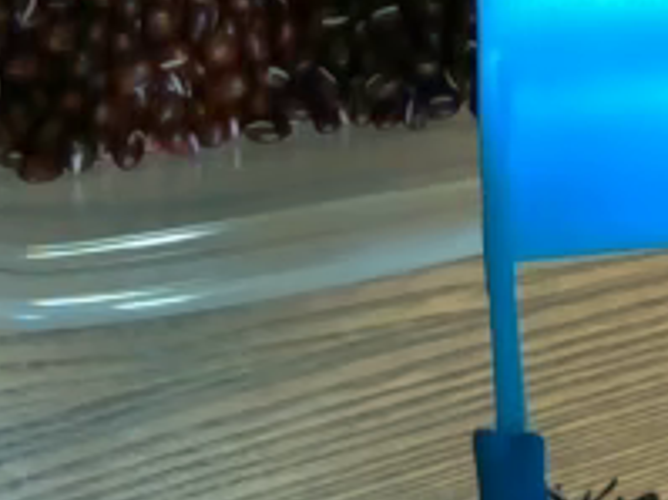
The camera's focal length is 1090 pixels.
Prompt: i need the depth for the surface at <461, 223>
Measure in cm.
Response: The surface at <461, 223> sits 18.7 cm from the camera.

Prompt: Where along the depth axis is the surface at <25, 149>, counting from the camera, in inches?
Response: The camera sees the surface at <25, 149> at a depth of 7.5 in.

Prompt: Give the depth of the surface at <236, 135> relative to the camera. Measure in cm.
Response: The surface at <236, 135> sits 20.4 cm from the camera.

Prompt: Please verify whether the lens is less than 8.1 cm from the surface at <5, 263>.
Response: No

